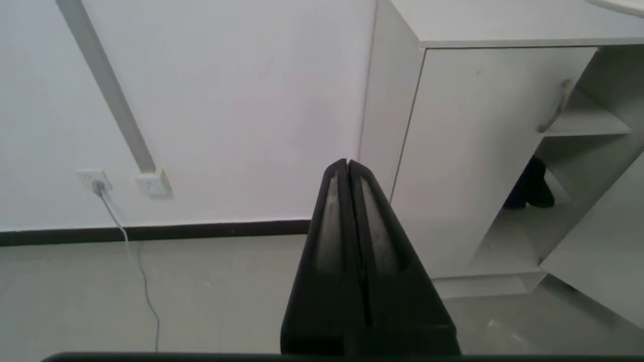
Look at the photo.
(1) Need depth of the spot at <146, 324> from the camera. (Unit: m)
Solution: 1.006 metres.
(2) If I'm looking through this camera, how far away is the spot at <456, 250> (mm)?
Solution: 869 millimetres.
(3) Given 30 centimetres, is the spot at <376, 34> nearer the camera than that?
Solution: No.
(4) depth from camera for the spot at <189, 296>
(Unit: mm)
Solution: 1065 millimetres.
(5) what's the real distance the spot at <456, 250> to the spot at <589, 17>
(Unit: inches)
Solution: 22.2 inches.
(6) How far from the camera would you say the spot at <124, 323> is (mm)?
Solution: 1008 millimetres.
